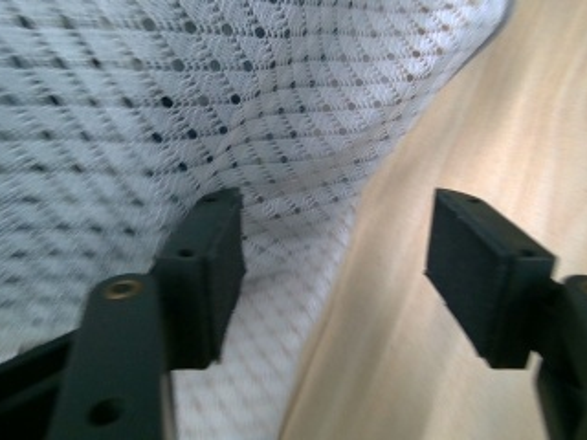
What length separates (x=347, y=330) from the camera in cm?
12.9

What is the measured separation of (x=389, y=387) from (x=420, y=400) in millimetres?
10

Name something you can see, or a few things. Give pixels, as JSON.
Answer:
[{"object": "mesh", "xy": [103, 118]}]

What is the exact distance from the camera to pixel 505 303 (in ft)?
0.239

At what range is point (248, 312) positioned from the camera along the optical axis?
0.130 metres

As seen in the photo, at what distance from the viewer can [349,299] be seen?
0.132 meters

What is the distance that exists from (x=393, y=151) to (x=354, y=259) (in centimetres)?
4.3

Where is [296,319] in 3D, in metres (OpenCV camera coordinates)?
(0.001, 0.033, 0.131)

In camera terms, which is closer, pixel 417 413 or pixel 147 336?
pixel 147 336

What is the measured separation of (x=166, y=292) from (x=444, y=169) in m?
0.109

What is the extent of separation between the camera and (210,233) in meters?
0.080

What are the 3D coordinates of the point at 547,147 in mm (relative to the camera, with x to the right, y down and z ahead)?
(94, -27, 143)

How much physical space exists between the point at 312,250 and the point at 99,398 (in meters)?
0.092

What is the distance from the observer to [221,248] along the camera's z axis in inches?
3.09

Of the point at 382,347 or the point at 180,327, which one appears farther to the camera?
the point at 382,347

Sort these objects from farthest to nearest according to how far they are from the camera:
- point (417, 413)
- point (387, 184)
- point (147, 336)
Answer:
1. point (387, 184)
2. point (417, 413)
3. point (147, 336)

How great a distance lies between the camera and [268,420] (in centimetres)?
12.2

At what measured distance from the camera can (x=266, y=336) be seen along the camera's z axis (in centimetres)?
12.9
